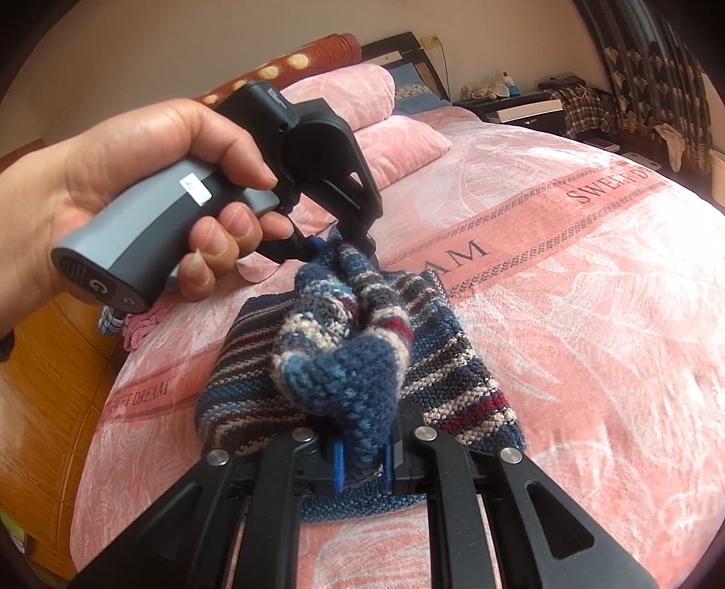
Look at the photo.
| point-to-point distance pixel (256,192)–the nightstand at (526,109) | 1.508 meters |
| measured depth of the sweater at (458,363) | 0.187 meters |
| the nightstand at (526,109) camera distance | 0.945 meters |
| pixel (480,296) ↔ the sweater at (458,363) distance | 0.108 meters |
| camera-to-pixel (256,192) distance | 0.136 meters |
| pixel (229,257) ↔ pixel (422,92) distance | 1.514 meters |
